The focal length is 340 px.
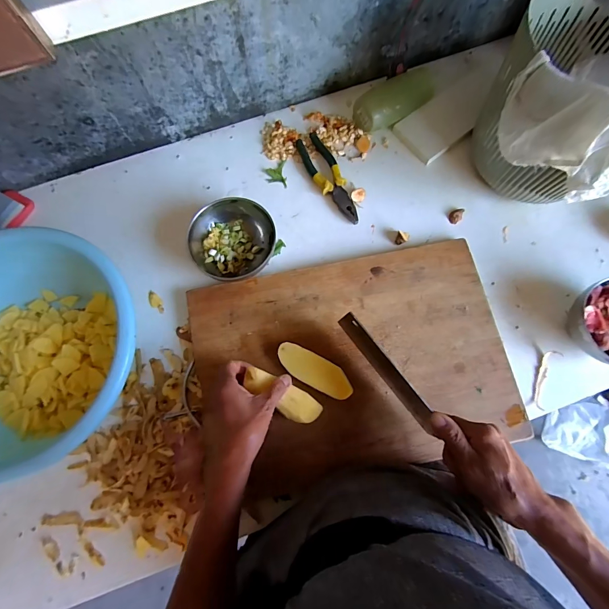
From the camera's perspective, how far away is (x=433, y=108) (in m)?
0.656

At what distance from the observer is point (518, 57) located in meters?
0.455

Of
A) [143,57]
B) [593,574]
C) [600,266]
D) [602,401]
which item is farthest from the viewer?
[602,401]

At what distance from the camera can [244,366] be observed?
49.0cm

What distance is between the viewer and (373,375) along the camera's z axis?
529mm

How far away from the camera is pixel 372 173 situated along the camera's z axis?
0.635 metres

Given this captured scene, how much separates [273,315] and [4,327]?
0.437m

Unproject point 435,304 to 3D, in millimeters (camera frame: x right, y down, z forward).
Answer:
(217, 0, 553)

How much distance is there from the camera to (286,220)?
61.4cm

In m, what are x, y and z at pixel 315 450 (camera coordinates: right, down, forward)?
(0.018, 0.220, 0.513)

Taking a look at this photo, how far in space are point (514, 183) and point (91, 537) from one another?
85.4cm

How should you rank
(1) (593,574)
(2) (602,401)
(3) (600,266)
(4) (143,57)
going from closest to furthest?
(1) (593,574)
(4) (143,57)
(3) (600,266)
(2) (602,401)

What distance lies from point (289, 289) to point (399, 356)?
0.679 ft

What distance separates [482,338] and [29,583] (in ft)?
2.534

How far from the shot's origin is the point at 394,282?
0.564 m

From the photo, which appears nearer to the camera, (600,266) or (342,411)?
(342,411)

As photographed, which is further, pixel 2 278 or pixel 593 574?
pixel 2 278

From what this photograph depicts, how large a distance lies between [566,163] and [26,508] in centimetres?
88.4

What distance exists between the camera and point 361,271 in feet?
1.858

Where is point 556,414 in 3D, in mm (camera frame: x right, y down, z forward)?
(939, 409, 1253)

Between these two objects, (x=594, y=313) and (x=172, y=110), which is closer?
(x=594, y=313)

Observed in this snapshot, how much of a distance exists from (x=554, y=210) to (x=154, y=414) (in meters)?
0.767

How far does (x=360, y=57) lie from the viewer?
62.8 cm
